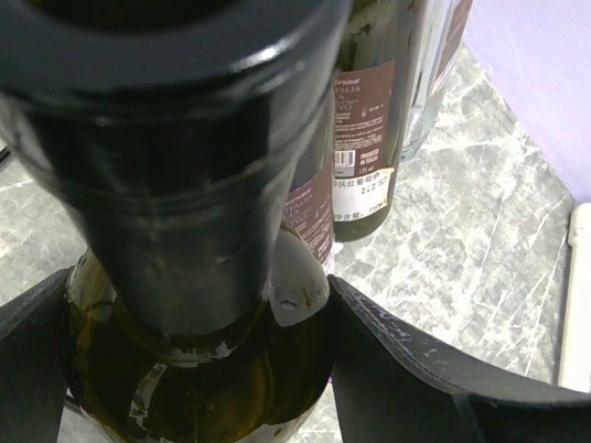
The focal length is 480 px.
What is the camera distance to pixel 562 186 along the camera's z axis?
577 mm

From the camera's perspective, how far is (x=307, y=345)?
0.125 metres

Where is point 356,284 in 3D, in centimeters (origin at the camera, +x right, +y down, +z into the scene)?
(4.9, 5.2, 40.4)

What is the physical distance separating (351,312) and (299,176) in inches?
3.18

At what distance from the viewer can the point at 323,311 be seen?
5.18 inches

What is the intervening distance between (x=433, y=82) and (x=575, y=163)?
30.6cm

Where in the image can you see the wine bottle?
(201, 391)

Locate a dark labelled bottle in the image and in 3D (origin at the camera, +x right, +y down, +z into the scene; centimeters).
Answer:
(364,127), at (3.4, -4.8, 25.3)

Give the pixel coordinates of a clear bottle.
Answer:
[443, 39]

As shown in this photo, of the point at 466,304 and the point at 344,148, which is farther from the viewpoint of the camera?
the point at 466,304

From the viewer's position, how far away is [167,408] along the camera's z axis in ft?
0.375

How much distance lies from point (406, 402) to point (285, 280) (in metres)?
0.051

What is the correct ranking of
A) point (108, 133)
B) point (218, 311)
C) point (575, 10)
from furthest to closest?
point (575, 10)
point (218, 311)
point (108, 133)

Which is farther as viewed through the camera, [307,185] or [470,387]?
[307,185]

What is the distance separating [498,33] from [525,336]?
0.301 metres

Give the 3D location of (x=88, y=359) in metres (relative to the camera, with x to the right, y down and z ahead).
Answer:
(-0.052, 0.035, 0.113)

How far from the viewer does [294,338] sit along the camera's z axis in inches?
4.84

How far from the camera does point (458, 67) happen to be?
0.504 m

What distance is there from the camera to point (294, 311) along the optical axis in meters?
0.124

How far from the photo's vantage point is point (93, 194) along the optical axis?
0.188ft
